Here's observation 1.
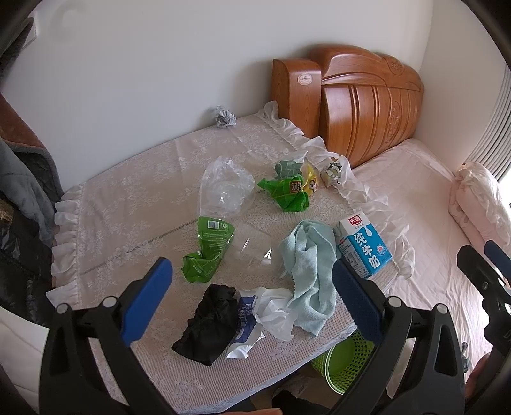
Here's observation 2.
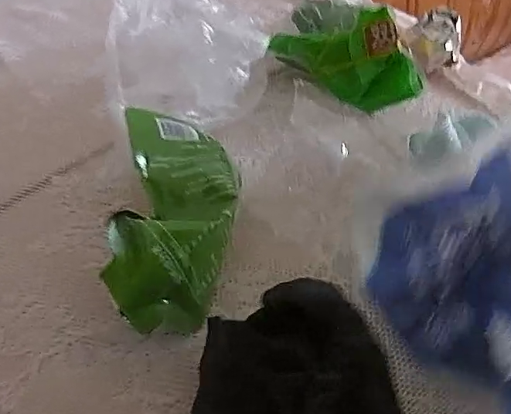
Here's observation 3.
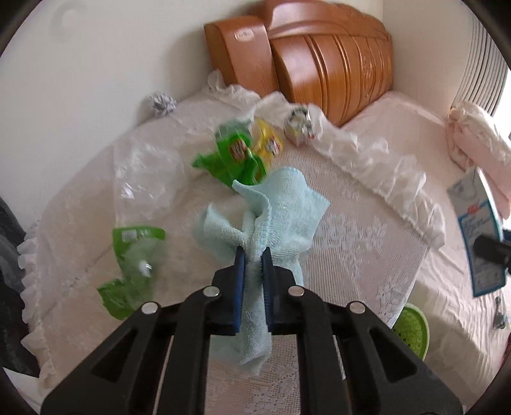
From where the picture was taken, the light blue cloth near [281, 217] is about 5.3 inches away.
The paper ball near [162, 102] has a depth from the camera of 14.9 inches.
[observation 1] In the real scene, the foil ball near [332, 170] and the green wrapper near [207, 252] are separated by 11.1 inches, point to point.
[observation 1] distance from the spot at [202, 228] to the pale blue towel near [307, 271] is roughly 6.7 inches
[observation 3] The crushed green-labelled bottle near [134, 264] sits 6.8 inches from the camera.
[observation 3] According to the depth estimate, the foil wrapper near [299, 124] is 9.8 inches from the camera.
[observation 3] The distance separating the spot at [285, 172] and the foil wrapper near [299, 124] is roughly 5.2 inches.
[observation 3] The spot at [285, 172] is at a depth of 6.1 inches.
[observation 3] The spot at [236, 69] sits 14.8 inches from the camera.
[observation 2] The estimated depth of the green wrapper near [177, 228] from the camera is 6.6 inches.
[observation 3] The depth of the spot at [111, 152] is 14.0 inches.
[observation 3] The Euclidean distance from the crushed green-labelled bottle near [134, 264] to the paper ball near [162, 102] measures 14.9 inches.
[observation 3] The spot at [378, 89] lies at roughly 33.4 inches from the camera.
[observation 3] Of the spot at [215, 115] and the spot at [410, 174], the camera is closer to the spot at [410, 174].
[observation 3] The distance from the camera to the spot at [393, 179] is 8.5 inches.
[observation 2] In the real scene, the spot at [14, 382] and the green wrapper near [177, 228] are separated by 3.3 inches, point to point.
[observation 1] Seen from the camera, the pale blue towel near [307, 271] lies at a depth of 9.8 inches.
